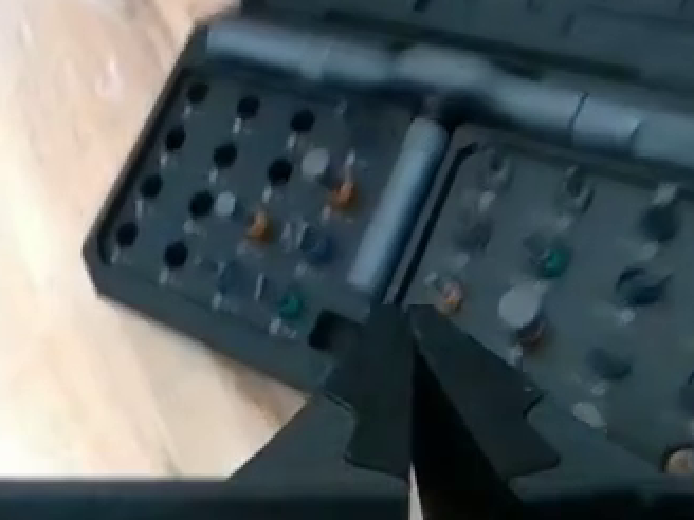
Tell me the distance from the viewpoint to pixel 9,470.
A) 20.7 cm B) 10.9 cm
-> A
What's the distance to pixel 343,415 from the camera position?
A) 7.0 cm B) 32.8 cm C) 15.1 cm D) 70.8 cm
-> A
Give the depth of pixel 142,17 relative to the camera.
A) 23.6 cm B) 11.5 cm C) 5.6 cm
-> A
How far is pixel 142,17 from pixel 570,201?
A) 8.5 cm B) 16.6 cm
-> B
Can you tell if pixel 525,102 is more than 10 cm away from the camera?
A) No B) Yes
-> B
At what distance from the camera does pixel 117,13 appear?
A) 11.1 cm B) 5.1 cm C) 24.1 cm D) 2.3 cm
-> C
